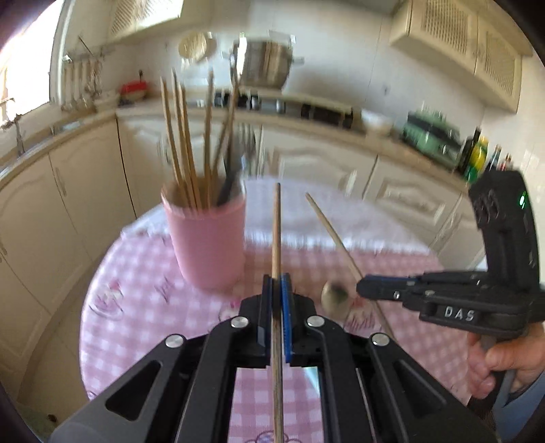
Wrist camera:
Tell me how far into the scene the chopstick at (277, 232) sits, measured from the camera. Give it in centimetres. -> around 14.9 cm
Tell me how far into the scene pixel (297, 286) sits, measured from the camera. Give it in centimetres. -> around 24.8 cm
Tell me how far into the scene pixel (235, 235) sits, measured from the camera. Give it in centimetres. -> around 19.9 cm
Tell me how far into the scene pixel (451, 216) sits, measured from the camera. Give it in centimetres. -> around 63.6 cm
